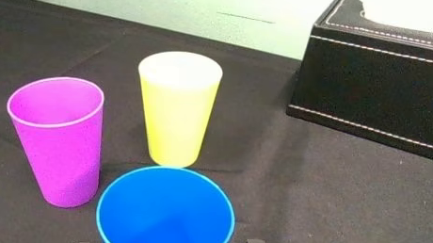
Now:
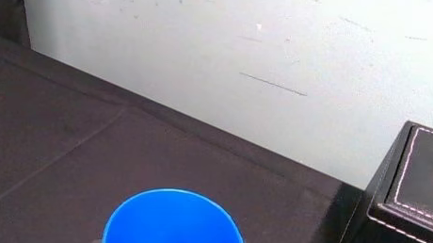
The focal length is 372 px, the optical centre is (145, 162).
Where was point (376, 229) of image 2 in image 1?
[315, 44]
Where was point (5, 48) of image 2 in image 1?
[16, 1]
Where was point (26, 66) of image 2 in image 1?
[38, 11]
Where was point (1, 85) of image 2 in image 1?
[21, 24]
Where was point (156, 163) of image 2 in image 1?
hidden
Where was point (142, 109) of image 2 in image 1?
[141, 30]
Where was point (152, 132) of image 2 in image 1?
[151, 42]
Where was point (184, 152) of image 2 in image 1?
hidden
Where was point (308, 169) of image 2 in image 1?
[276, 55]
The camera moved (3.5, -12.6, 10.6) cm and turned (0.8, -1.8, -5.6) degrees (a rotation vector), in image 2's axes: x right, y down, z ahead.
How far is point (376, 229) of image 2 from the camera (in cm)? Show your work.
Same point in image 1: (315, 44)
Lens distortion: small
Corrected for the turn = (315, 44) rotated by (-0.8, 1.8, 5.6) degrees = (339, 66)
Parallax in y = 66 - 229 = -163 px
Pixels from centre = 66 - 162 = -96 px
Depth = (focal length * move down - pixels from centre * move ahead) / parallax = (372 * (-12.6) - (-96) * 10.6) / (-163) = (-4687.2 - (-1017.6)) / (-163) = -3669.6 / (-163) = 22.5 cm
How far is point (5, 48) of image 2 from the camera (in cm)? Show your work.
Same point in image 1: (16, 1)
Lens distortion: small
Corrected for the turn = (16, 1) rotated by (-0.8, 1.8, 5.6) degrees = (45, -2)
Parallax in y = -2 - 48 = -50 px
Pixels from centre = -2 - 162 = -164 px
Depth = (focal length * move down - pixels from centre * move ahead) / parallax = (372 * (-12.6) - (-164) * 10.6) / (-50) = (-4687.2 - (-1738.4)) / (-50) = -2948.8 / (-50) = 59.0 cm
